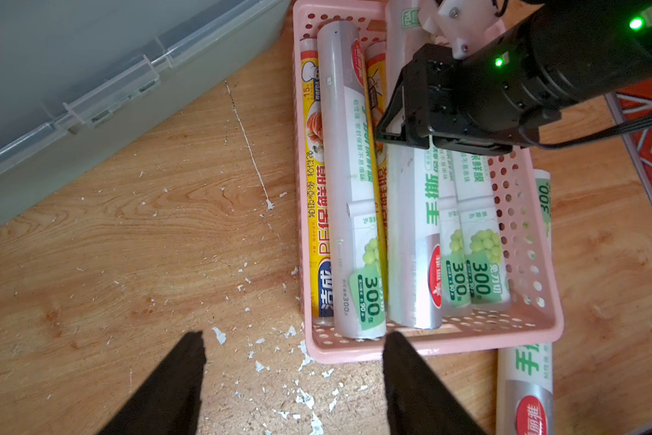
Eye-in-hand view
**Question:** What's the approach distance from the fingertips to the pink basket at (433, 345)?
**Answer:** 109 millimetres.

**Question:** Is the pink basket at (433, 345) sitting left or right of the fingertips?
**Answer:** Right.

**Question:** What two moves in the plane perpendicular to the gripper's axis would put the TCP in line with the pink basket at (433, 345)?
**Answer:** 128 millimetres to the right, 154 millimetres down.

